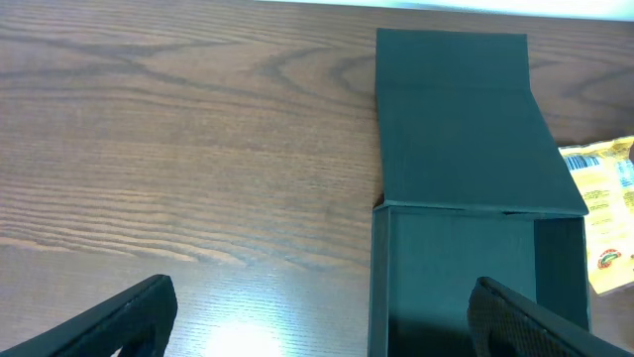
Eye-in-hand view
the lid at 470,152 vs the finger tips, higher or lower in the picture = Higher.
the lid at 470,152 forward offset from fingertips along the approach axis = 27 cm.
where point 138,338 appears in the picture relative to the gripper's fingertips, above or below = Below.
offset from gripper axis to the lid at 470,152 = Right by 17 cm, down by 6 cm.
